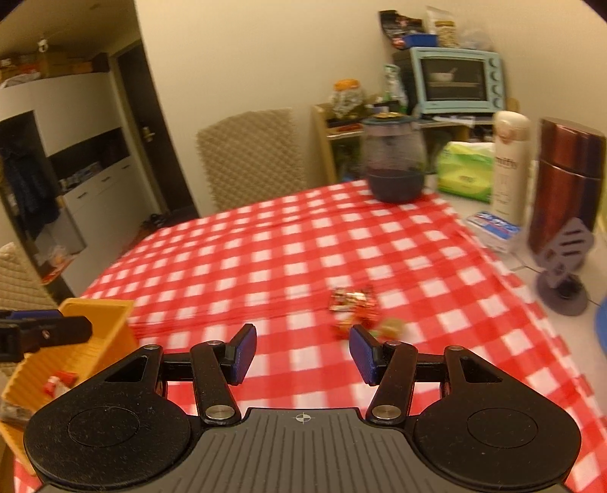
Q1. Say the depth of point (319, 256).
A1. 432 millimetres

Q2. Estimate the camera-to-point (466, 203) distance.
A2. 478 millimetres

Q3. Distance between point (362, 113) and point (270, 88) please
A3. 466 millimetres

